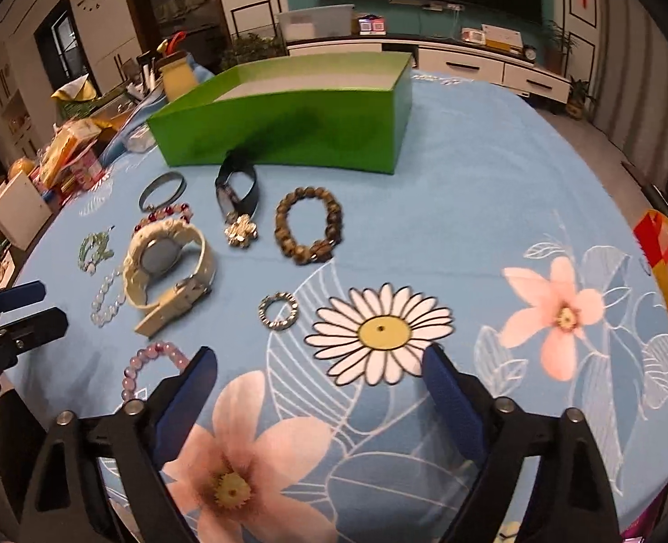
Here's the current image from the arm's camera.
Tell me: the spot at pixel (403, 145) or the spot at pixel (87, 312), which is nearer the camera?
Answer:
the spot at pixel (87, 312)
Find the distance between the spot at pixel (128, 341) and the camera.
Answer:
Looks like 14.9 centimeters.
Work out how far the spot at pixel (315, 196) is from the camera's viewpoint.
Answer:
Looks like 21.4 centimeters.
